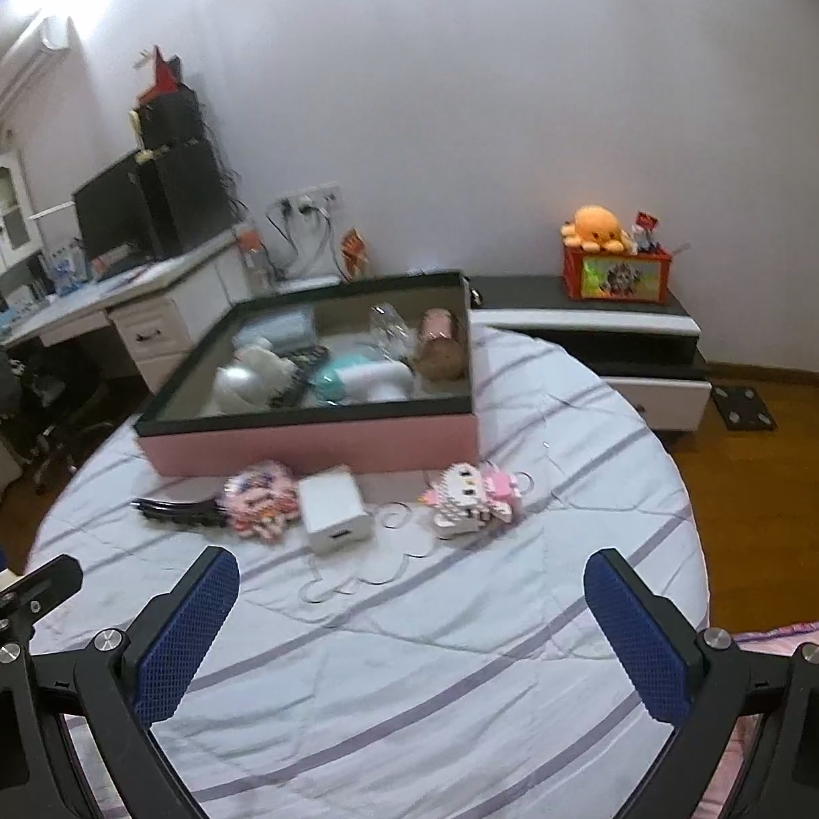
> Would moving the gripper leftward in the image take it from the white charger block at (335, 519) toward the orange plush at (593, 231)?
No.
> From the camera's view, which side of the orange plush at (593, 231) faces away from the white charger block at (335, 519), right or left, so a sideways reach there won't hit the white charger block at (335, 519)?
Right.
> If both were equally far from the lens, would the white charger block at (335, 519) block more of the view behind it than the orange plush at (593, 231)?
No.
> Would the white charger block at (335, 519) fit inside a box that only just holds the orange plush at (593, 231)?
Yes.
